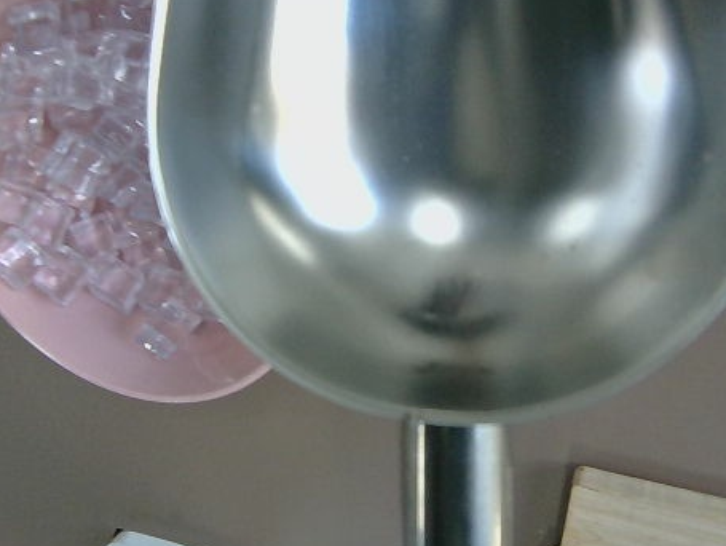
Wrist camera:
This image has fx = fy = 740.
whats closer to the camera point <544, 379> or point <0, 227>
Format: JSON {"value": "point <544, 379>"}
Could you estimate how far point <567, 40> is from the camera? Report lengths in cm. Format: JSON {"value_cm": 12.4}
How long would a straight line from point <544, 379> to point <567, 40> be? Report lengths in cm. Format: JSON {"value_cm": 5.8}
